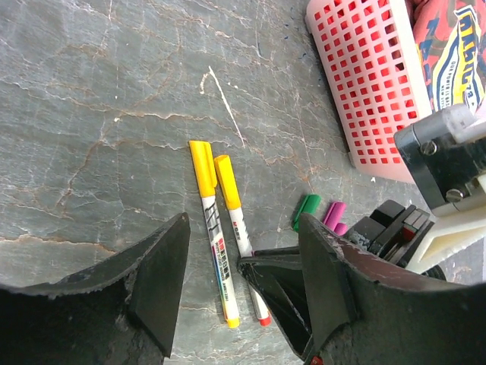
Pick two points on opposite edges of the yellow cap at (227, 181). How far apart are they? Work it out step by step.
Physical span: about 4.0 cm
Endpoints: (221, 156), (234, 208)
Span in pixels = sqrt((234 - 221)^2 + (208 - 156)^2) = 54 px
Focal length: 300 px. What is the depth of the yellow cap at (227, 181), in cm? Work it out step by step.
Depth = focal length * physical span / span in pixels = 300 * 4.0 / 54 = 22.2 cm
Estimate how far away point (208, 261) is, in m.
0.218
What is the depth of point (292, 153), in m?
0.284
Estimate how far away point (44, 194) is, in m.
0.158
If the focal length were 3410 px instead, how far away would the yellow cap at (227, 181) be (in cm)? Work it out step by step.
Depth = focal length * physical span / span in pixels = 3410 * 4.0 / 54 = 252.6 cm
